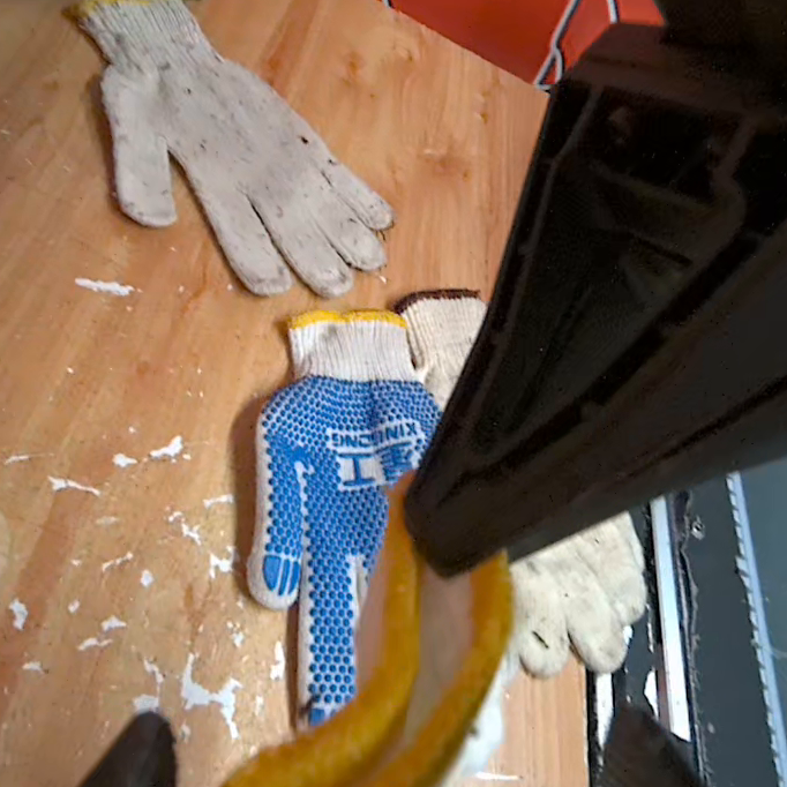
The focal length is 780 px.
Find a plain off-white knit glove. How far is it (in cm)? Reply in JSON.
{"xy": [290, 205], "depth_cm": 47.6}
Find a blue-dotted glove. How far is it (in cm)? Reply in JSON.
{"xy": [343, 432], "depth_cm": 40.7}
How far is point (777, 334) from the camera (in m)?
0.099
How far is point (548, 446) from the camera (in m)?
0.109
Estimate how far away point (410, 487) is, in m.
0.125
